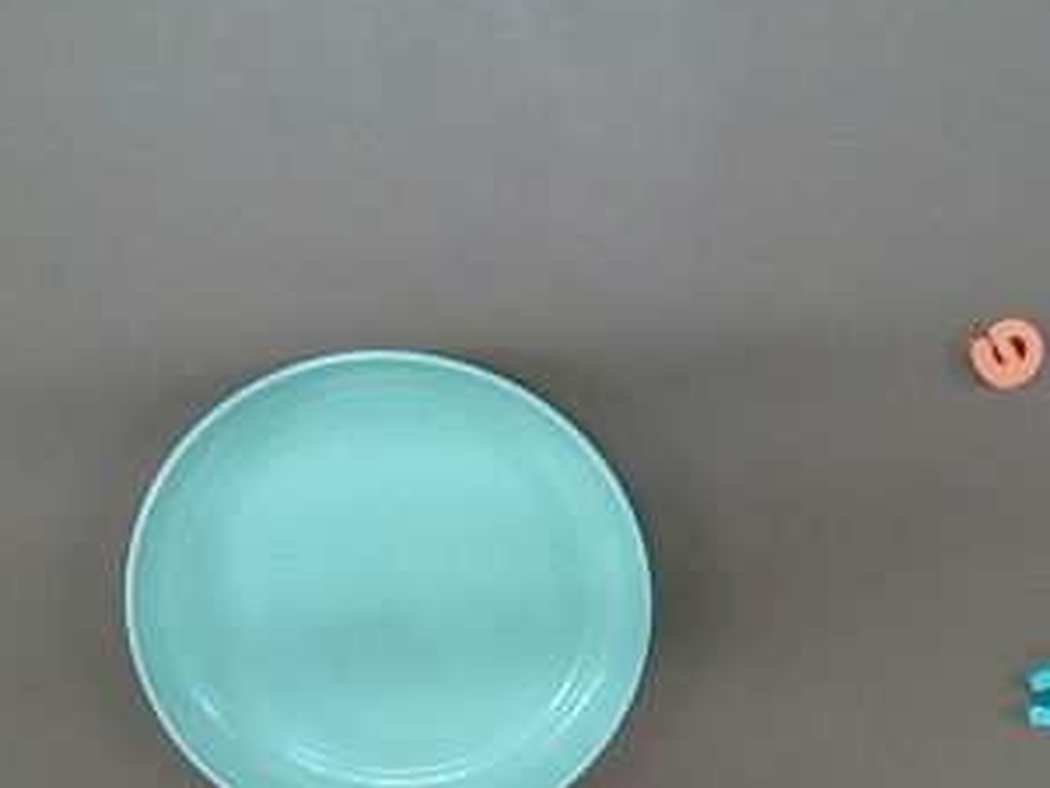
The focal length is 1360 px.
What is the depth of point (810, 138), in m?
0.49
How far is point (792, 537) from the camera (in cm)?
53.2
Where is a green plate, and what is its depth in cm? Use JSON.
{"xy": [390, 565], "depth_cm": 52.9}
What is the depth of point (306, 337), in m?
0.51
